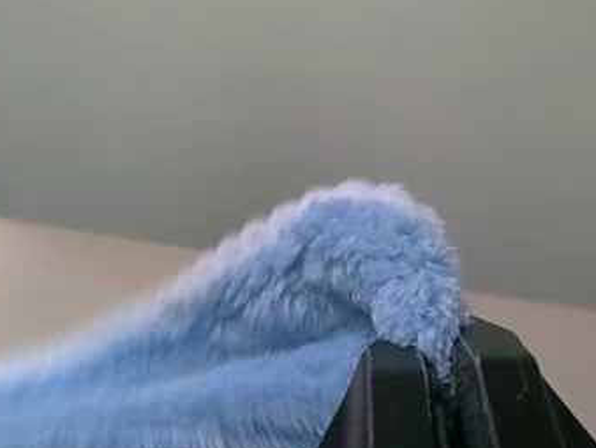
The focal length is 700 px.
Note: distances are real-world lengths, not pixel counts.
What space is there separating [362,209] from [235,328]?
28 mm

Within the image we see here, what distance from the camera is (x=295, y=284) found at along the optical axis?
0.356 ft

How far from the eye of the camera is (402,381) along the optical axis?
0.245 ft

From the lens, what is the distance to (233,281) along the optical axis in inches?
4.40

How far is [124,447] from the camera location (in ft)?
0.360

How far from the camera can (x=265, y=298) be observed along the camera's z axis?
11.0cm

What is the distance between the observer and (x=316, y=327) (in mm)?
108

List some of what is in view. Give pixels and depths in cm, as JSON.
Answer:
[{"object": "blue towel", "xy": [164, 443], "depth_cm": 10.7}]

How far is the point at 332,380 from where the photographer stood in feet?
0.333

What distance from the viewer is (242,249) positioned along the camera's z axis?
11.3 centimetres

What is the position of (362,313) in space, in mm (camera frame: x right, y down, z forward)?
(10, 13, 101)

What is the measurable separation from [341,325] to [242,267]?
0.060ft

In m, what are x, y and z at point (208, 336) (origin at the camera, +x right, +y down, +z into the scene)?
(-0.014, 0.018, 0.115)
